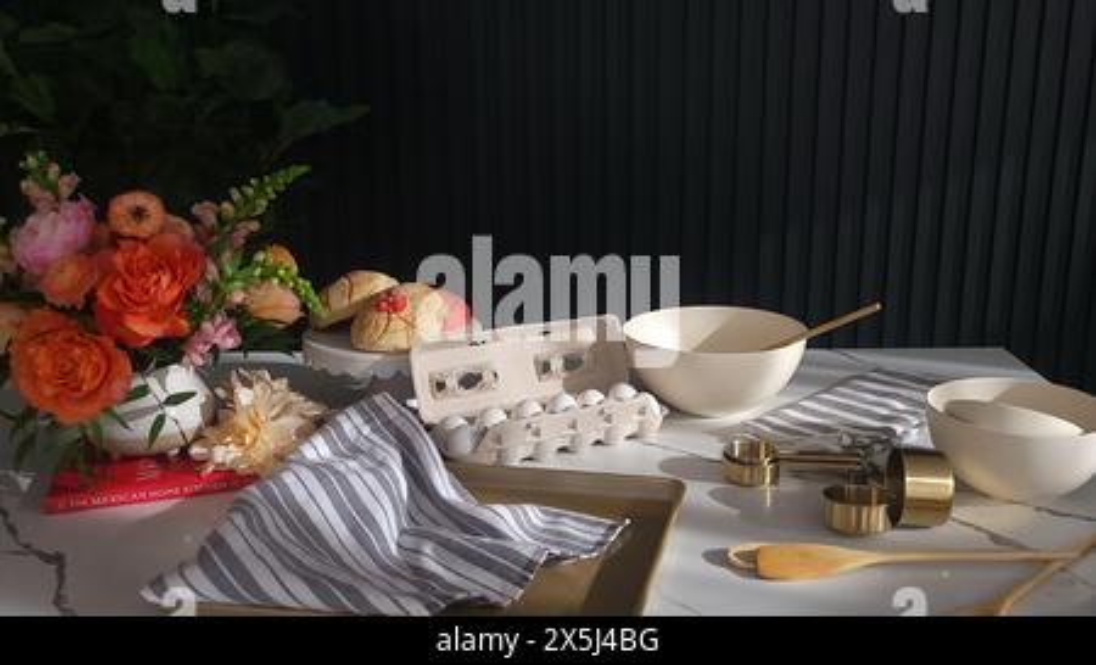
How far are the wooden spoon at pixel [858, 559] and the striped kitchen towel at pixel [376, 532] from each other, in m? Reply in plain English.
The segment joining the wooden spoon at pixel [858, 559] and the striped kitchen towel at pixel [376, 532] has a length of 0.47 meters.
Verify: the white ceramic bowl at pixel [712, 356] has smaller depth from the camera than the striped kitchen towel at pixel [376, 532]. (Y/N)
N
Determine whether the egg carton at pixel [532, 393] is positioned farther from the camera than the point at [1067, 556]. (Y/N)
Y
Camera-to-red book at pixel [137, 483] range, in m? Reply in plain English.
The depth of the red book at pixel [137, 483] is 1.87 meters.
